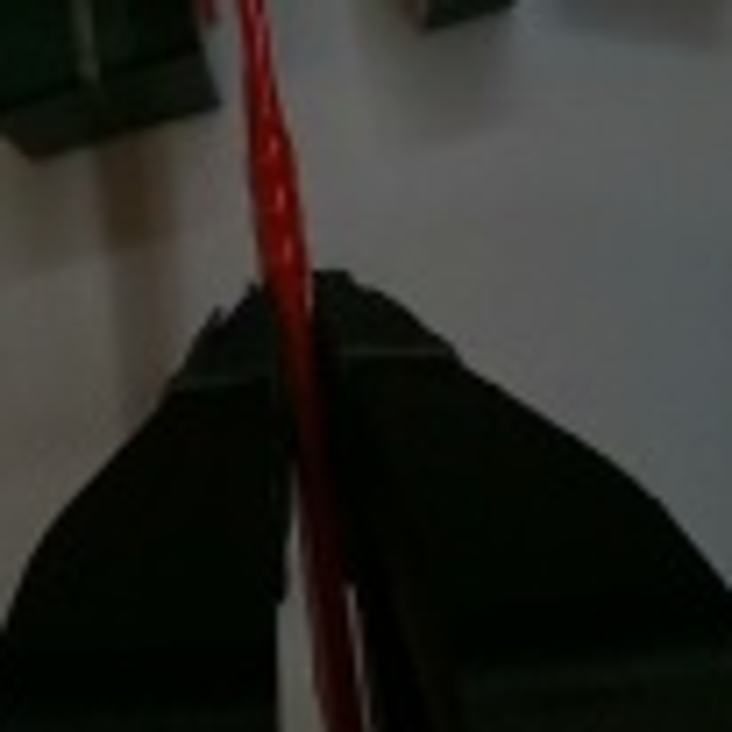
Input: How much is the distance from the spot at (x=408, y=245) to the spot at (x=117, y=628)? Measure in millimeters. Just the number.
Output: 139
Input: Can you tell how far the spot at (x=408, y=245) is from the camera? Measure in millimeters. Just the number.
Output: 210
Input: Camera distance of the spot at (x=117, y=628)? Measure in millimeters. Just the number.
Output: 78
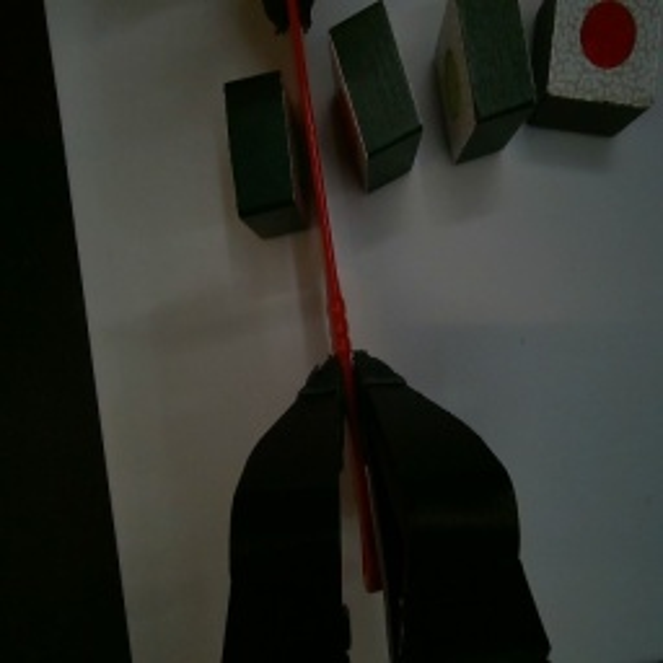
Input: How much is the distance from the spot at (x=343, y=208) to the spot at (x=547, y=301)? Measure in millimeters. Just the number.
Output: 78
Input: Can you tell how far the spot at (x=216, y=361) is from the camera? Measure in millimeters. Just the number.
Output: 152
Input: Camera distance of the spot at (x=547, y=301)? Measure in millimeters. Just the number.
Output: 144
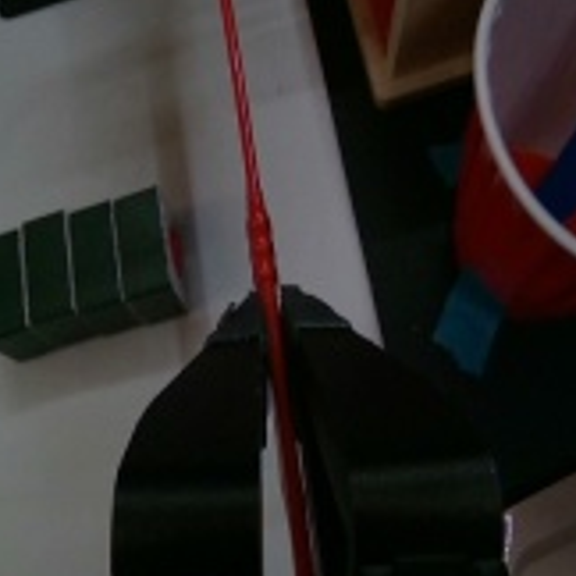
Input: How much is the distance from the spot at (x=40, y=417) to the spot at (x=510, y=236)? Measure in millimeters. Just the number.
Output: 191
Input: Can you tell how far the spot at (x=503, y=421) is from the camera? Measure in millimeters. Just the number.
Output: 231
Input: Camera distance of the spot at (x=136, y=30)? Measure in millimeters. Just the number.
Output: 269
